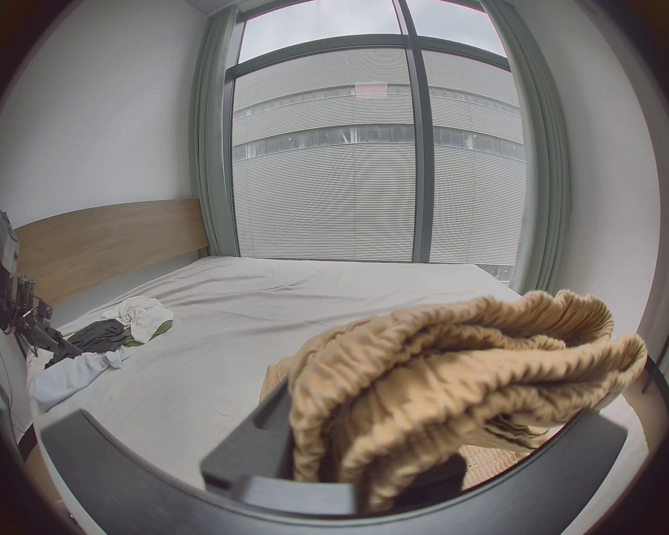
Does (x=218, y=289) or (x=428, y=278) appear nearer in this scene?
(x=218, y=289)

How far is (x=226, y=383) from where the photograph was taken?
29.6 centimetres

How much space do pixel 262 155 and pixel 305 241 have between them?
0.730 meters

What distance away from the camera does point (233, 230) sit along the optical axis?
1.288m

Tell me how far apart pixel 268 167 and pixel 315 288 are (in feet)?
3.320

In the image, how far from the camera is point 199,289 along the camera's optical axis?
0.718 meters

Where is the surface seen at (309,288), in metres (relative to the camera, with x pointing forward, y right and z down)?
(0.734, -0.103, 0.086)

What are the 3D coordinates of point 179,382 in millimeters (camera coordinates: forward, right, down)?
(273, -333, 247)

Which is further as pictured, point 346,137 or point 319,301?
point 346,137

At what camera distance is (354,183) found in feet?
3.719

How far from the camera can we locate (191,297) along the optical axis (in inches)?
24.99

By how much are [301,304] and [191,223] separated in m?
1.189

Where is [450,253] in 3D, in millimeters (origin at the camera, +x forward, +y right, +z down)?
(1042, 734, -86)

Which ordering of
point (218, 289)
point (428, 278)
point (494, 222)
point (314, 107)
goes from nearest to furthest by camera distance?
1. point (218, 289)
2. point (428, 278)
3. point (494, 222)
4. point (314, 107)

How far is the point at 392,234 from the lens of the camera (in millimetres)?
1187

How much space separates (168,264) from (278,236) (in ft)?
2.688

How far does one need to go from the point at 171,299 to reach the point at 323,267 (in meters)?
0.767

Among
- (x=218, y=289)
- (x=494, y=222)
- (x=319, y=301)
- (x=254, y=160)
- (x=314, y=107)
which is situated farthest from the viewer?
(x=254, y=160)

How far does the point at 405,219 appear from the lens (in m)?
1.150

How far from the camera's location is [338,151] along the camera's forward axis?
1.088 metres

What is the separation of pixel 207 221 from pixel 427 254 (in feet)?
5.184

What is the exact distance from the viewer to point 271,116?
1074 millimetres

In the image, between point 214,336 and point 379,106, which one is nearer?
point 214,336
